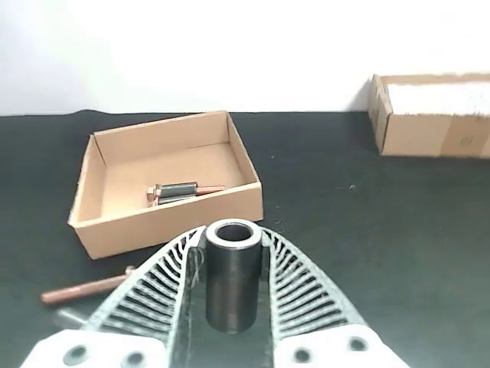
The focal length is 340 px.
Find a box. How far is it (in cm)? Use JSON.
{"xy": [200, 149], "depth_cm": 41.8}
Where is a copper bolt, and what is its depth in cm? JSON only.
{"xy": [55, 297], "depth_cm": 26.1}
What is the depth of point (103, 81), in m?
0.493
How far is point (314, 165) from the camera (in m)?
0.383
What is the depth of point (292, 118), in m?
0.470
